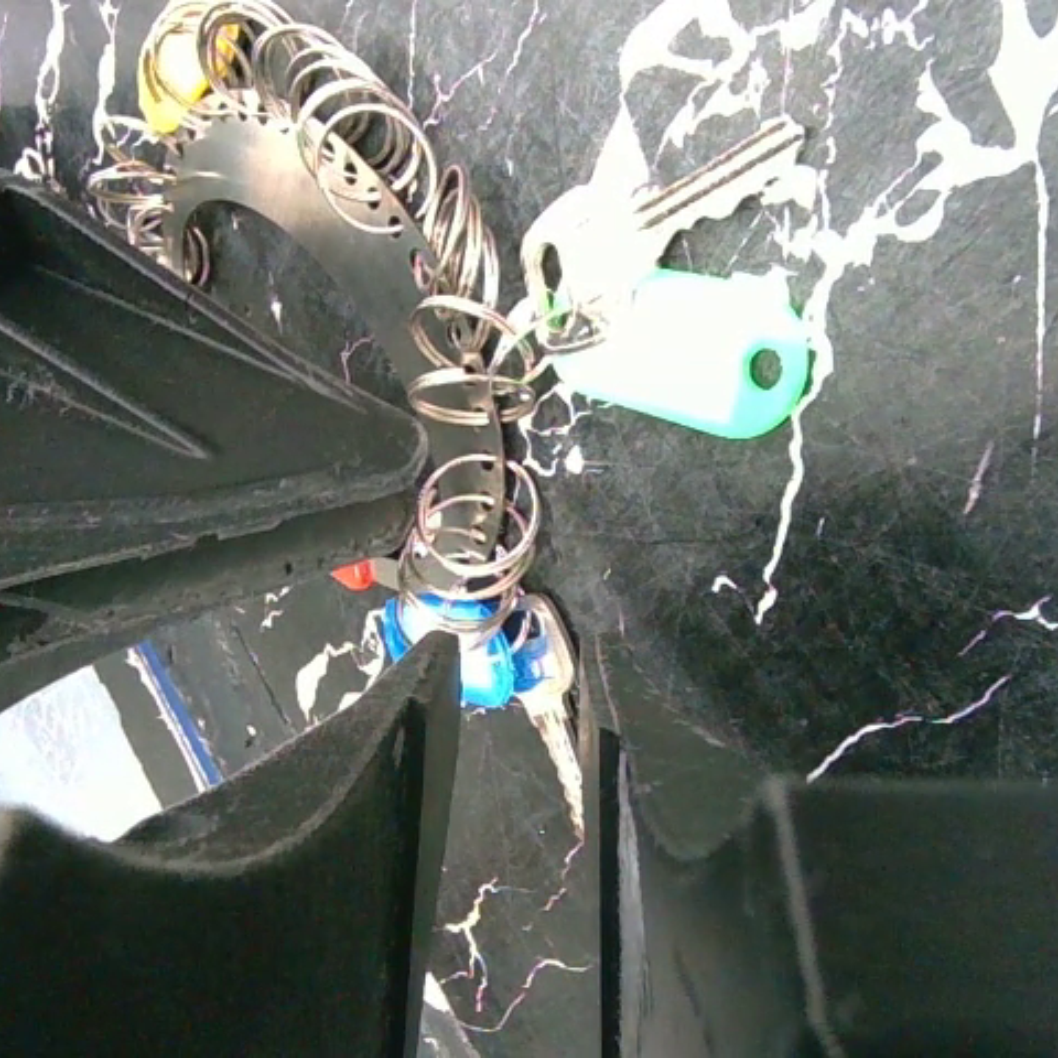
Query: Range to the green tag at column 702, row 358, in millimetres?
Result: 141
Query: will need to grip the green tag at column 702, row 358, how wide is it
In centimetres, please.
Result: 2.2
